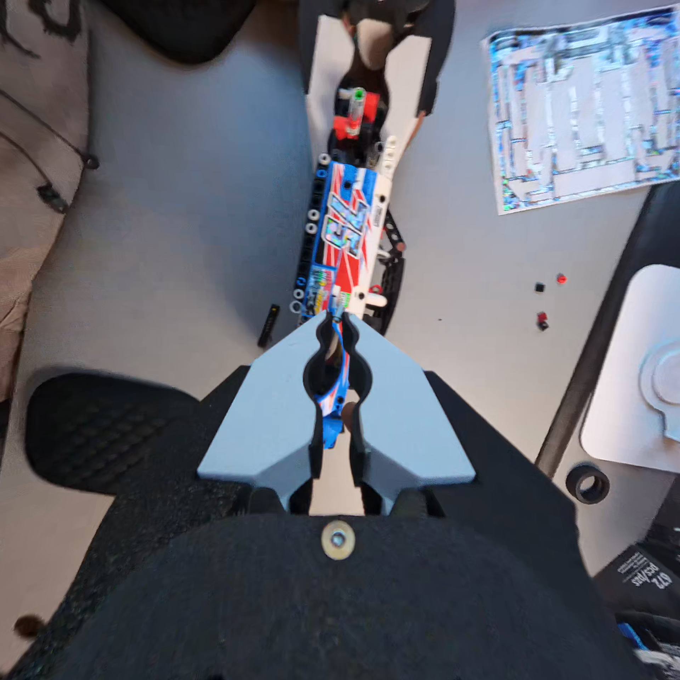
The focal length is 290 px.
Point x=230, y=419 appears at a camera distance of 77 millimeters.
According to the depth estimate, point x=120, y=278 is 292 millimeters from the camera.
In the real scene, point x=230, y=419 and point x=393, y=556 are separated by 50 millimeters, point to point.
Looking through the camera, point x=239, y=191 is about 286 millimeters away.
